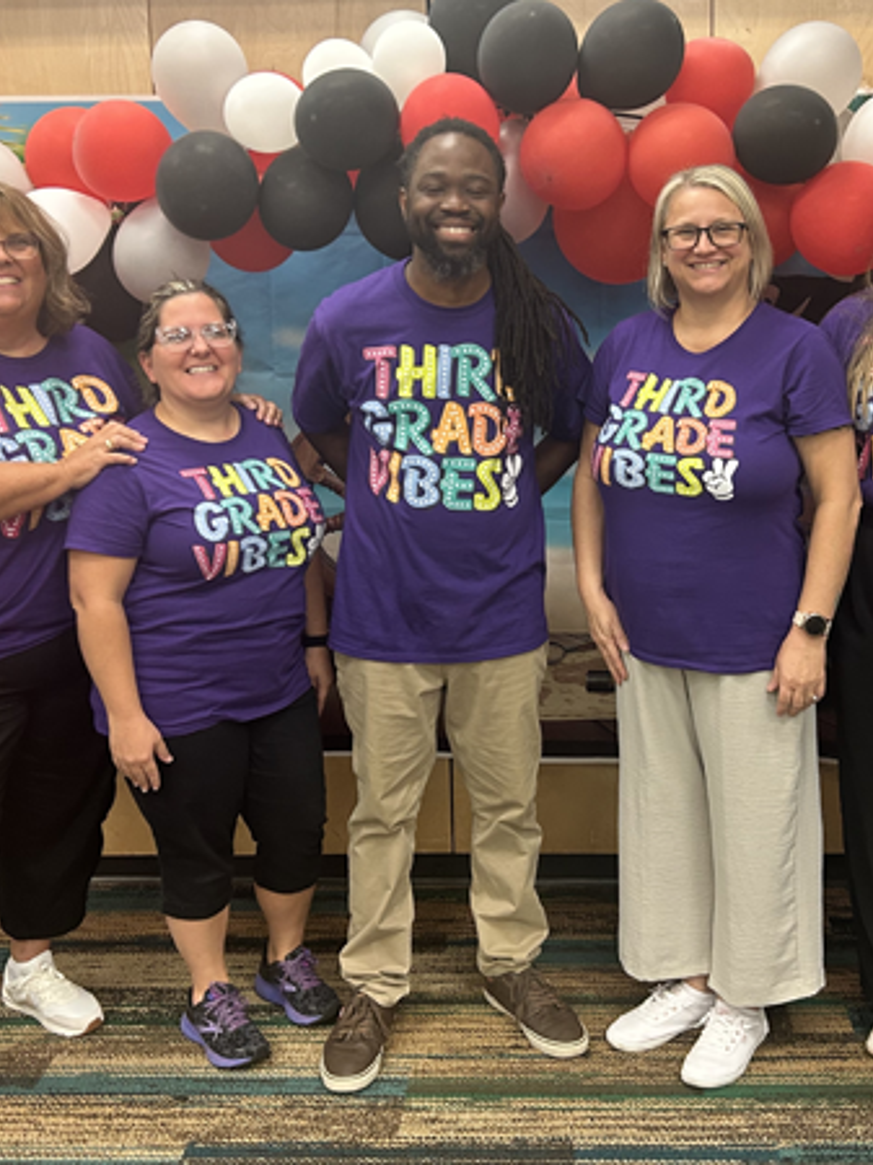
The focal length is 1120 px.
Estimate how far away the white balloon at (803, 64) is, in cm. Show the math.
Edge pixels: (765, 54), (860, 82)
Real span ≈ 20.3 cm
Span in the image = sqrt((860 - 765)^2 + (82 - 54)^2) = 99 px
Depth = focal length * real span / span in the image = 1120 * 20.3 / 99 = 229.7 cm
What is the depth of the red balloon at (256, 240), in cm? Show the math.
Edge pixels: (248, 219), (284, 262)
Real span ≈ 12.0 cm
Span in the image = sqrt((284 - 248)^2 + (262 - 219)^2) = 56 px
Depth = focal length * real span / span in the image = 1120 * 12.0 / 56 = 240.0 cm
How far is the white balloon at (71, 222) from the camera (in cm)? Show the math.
Edge pixels: (34, 190), (79, 271)
Real span ≈ 19.3 cm
Span in the image = sqrt((79 - 34)^2 + (271 - 190)^2) = 93 px
Depth = focal length * real span / span in the image = 1120 * 19.3 / 93 = 232.4 cm
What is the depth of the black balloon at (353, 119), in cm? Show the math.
Edge pixels: (294, 119), (398, 119)
Real span ≈ 20.0 cm
Span in the image = 398 - 294 = 104 px
Depth = focal length * real span / span in the image = 1120 * 20.0 / 104 = 215.4 cm
